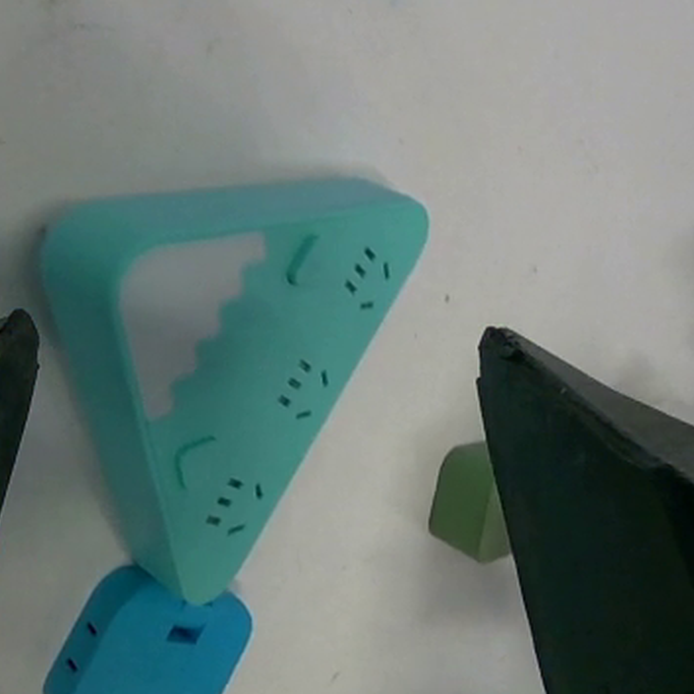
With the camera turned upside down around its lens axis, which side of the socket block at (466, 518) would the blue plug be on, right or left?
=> Right.
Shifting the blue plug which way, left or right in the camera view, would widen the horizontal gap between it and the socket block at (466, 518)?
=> Left.
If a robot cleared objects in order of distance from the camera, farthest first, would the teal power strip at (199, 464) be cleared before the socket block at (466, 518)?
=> No.
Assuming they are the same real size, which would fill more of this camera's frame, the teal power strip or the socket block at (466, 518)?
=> The teal power strip.
